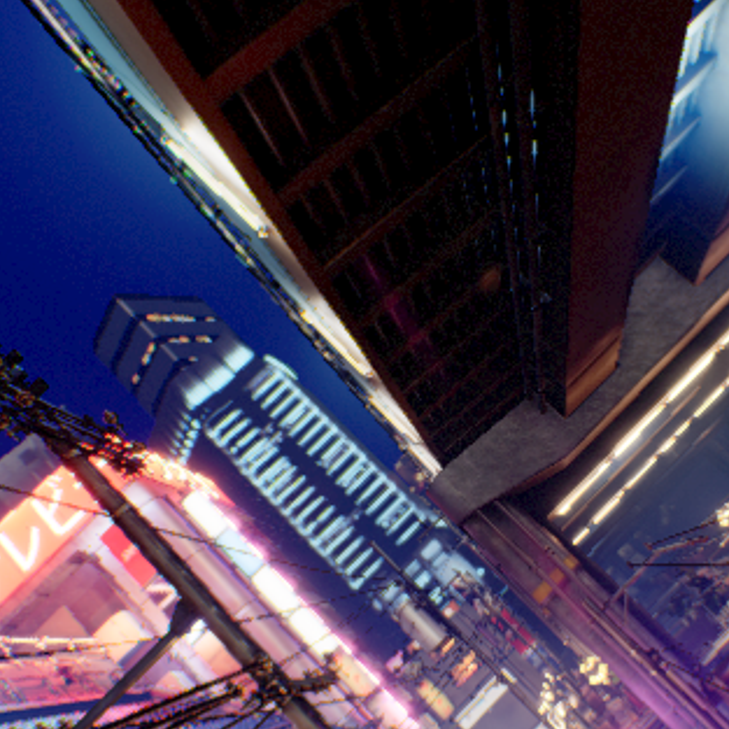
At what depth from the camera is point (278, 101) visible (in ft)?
28.0

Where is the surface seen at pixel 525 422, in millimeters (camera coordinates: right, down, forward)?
(4631, 1706, 20635)

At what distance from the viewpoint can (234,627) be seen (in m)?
6.21

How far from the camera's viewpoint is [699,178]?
17155 mm

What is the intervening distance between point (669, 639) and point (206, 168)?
16.9 m

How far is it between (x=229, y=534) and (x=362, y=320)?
38337mm

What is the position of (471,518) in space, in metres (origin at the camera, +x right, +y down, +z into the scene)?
(3.11, 4.42, 20.58)

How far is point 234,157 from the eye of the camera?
26.6 ft

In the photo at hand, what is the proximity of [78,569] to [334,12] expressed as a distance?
4469cm

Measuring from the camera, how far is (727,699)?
12621 mm

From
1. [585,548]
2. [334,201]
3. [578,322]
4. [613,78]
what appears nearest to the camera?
[613,78]

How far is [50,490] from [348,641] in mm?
23467

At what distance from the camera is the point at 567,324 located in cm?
1462

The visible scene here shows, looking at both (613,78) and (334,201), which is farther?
(334,201)

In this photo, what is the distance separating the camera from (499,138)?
10345mm

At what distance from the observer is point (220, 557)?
152 ft

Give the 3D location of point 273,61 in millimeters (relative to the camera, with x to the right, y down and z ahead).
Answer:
(-742, -2724, 7610)

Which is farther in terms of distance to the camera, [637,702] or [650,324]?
[637,702]

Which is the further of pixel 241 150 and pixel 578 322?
pixel 578 322

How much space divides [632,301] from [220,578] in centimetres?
3251

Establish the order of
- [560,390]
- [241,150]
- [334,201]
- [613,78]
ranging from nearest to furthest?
[241,150], [613,78], [334,201], [560,390]

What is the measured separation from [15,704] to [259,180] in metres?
28.9

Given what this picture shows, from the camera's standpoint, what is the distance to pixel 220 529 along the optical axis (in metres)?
48.0
